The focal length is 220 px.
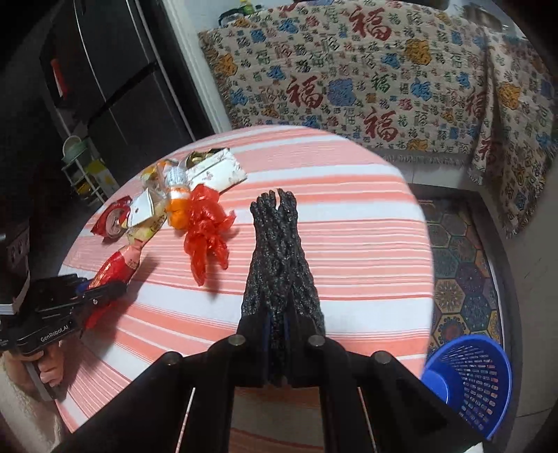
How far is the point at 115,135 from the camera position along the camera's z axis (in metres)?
0.833

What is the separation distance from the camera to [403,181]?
0.743ft

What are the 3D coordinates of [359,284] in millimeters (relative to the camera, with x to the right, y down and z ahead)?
(67, 34, 156)

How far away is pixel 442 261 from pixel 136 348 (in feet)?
2.745

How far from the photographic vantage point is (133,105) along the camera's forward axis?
2.179 ft

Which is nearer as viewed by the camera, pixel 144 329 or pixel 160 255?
pixel 144 329

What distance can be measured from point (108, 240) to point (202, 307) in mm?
267

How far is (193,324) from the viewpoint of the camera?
0.166 meters

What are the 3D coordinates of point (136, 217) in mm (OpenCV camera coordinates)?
(-185, -32, 245)

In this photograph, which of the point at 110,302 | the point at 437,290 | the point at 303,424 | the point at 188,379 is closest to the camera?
the point at 188,379

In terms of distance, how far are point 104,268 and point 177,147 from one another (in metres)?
0.820

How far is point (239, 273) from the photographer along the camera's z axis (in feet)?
0.628

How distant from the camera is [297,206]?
23.2 centimetres

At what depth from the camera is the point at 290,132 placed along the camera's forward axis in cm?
37.9

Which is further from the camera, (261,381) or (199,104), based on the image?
(199,104)

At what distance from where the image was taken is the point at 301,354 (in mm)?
70

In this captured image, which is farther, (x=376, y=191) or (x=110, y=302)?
(x=376, y=191)

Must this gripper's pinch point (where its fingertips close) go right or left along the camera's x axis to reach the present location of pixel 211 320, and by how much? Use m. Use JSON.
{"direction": "left", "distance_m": 0.053}

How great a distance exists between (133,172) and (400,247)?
1363 mm

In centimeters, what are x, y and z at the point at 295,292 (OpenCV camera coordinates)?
(1.1, 2.5, 10.3)

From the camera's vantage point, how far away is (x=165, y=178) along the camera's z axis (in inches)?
9.60

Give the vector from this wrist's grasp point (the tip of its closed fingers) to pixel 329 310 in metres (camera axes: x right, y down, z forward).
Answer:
(0.040, 0.015, 0.020)

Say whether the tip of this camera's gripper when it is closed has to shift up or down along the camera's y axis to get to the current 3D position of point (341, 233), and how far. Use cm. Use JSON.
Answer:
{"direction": "up", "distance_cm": 4.4}

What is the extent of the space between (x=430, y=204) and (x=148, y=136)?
132.2cm

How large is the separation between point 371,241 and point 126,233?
0.353 meters

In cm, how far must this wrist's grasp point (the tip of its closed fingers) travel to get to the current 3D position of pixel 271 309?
3.3

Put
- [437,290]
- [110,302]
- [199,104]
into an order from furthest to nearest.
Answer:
[199,104], [437,290], [110,302]
